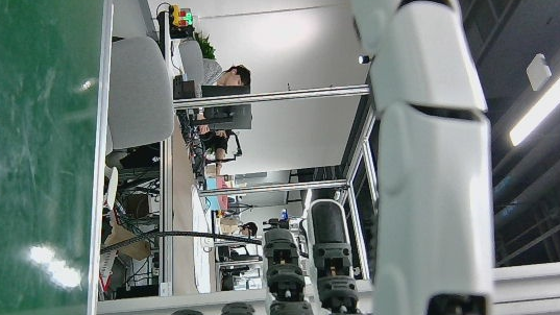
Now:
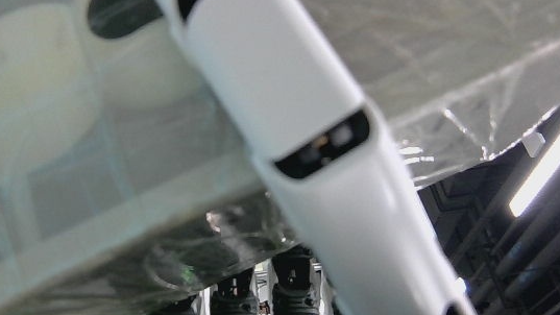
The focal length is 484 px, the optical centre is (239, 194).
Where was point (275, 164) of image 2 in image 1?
moved
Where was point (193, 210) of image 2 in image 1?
out of view
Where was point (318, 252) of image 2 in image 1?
moved
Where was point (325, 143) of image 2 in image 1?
moved
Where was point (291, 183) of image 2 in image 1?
moved
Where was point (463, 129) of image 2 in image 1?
out of view
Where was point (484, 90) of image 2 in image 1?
out of view
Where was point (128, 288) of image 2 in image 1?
out of view
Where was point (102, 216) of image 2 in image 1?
out of view
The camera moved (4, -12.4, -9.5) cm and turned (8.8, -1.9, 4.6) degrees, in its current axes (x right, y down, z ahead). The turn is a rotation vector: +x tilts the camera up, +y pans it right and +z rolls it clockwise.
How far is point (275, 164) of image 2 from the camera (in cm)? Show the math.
In image 1: it moved, so can't triangulate
Estimated depth ≈ 7.4 cm
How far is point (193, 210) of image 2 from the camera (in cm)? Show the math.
In image 1: out of view, so can't triangulate
Estimated depth ≈ 9.7 cm
